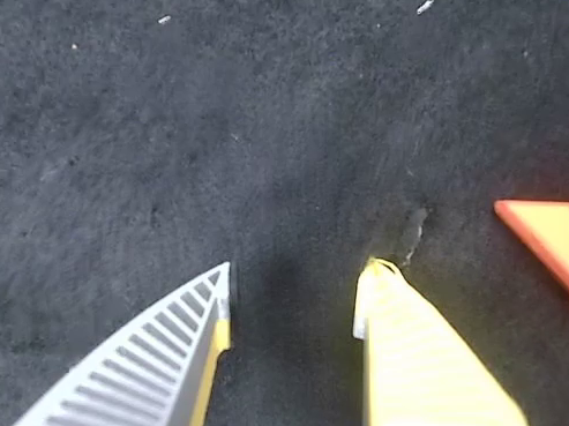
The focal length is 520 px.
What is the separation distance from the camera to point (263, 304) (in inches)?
5.41

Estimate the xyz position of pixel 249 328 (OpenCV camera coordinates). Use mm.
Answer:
(-9, 30, 138)

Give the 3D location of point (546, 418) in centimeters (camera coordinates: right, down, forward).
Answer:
(6.8, 5.3, 14.2)

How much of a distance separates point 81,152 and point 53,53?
2.6 cm

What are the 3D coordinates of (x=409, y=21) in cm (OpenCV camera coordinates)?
(3.1, -4.8, 13.4)

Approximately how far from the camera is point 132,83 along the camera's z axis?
0.435 ft

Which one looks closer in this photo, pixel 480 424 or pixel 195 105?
pixel 480 424

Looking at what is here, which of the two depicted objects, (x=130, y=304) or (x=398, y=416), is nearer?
(x=398, y=416)

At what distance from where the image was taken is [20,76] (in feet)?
0.432

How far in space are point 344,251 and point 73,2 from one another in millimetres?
94

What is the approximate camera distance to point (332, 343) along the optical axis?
0.454 feet

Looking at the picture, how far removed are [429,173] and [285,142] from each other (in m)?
0.038

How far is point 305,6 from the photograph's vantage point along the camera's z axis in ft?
0.435

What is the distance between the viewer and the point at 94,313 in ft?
0.447

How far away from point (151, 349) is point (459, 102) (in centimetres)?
9.6

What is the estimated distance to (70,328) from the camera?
0.136 metres

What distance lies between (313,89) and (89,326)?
0.085 meters

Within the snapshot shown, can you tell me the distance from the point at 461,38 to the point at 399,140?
0.097 feet

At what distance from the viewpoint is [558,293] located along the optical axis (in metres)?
0.140

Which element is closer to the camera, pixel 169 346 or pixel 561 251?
pixel 169 346

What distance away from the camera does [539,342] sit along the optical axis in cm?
14.1
